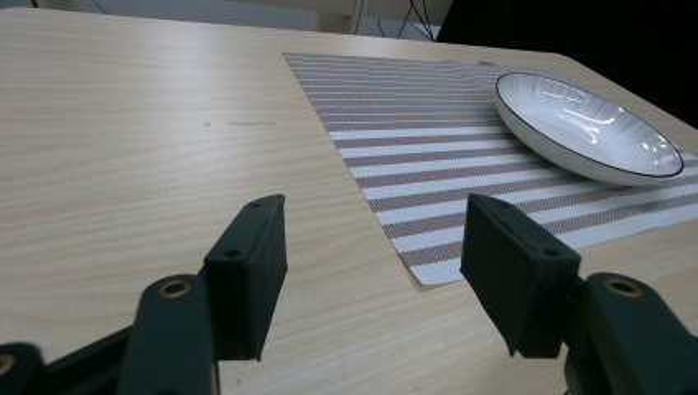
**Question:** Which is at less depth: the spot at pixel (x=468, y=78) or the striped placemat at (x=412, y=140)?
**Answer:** The striped placemat at (x=412, y=140) is in front.

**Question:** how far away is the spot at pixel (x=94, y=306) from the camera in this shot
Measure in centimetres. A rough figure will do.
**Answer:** The depth is 15 cm.

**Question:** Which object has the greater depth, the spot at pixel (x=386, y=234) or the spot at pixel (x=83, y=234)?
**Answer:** That would be the spot at pixel (x=386, y=234).

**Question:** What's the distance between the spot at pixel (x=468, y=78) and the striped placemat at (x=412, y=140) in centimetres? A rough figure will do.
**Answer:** roughly 20 cm

